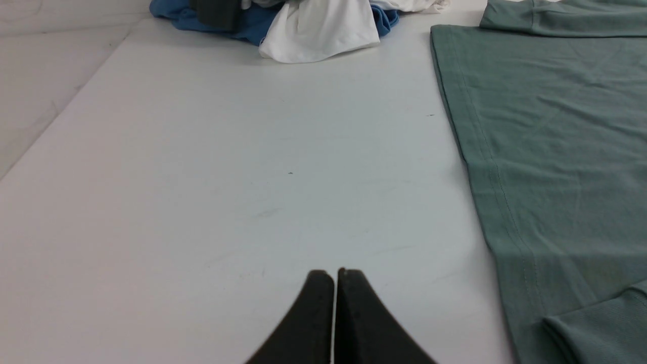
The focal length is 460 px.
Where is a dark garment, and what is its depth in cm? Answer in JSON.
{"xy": [544, 94], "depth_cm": 42.2}
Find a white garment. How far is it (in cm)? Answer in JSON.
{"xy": [322, 28], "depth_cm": 54.4}
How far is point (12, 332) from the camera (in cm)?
28.1
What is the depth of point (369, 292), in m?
0.099
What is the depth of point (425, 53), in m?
0.522
